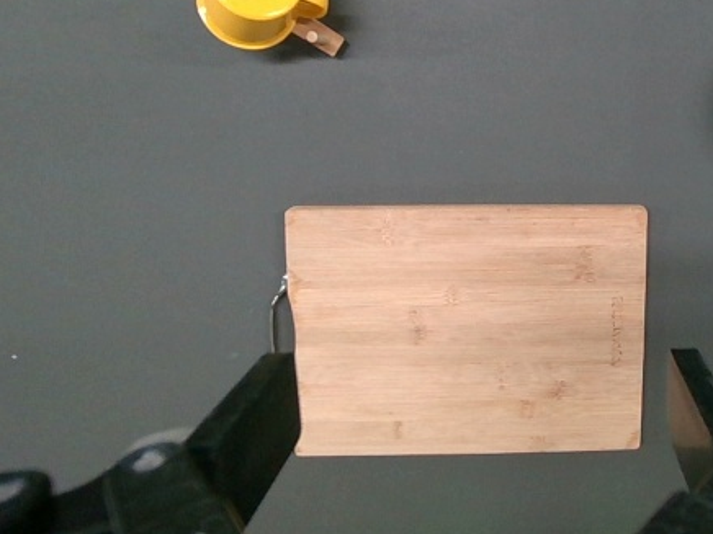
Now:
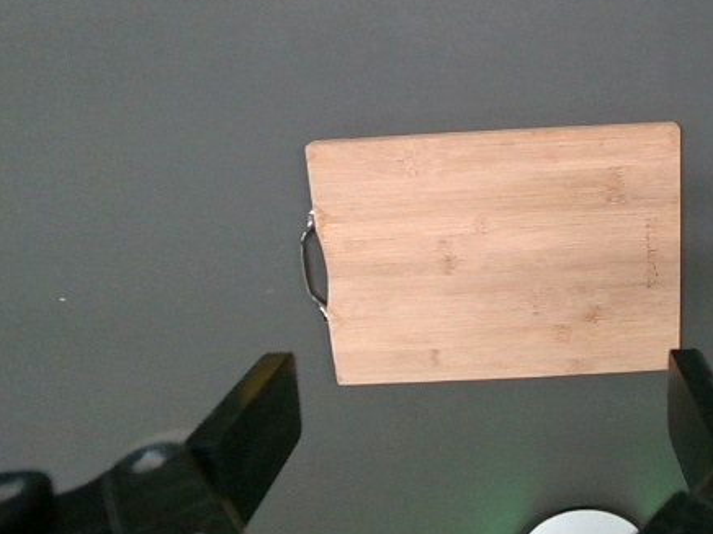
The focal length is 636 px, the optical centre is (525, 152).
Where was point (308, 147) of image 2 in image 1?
[288, 212]
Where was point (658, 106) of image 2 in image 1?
[627, 189]
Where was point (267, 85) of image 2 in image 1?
[253, 150]
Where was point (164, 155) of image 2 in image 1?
[142, 213]
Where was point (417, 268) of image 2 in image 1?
[387, 337]
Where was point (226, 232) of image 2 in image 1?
[197, 293]
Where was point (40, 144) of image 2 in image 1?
[16, 195]
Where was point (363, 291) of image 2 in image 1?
[331, 358]
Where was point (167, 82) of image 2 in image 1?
[154, 141]
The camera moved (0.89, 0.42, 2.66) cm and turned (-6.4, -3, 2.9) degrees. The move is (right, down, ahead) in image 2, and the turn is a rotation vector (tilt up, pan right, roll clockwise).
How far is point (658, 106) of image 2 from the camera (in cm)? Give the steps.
Same point in image 1: (627, 189)
Lens distortion: small
With the camera's turn undone = (627, 189) rotated by (6.4, 3, -2.9) degrees = (661, 112)
Shift in y = 112 - 106 = 6 px, too small to triangulate
Depth ≈ 56.5 cm
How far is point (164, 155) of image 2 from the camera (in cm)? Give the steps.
Same point in image 1: (142, 213)
Lens distortion: small
With the camera's turn undone = (142, 213) rotated by (6.4, 3, -2.9) degrees = (190, 159)
Shift in x = 190 - 164 = 26 px
Pixels from centre = 190 - 525 = -335 px
Depth = (focal length · move right - pixels from centre · move ahead) / shift = (636 · 0.89 - (-335) · 2.66) / 26 = (566.04 - (-891.1)) / 26 = 1457.14 / 26 = 56.0 cm
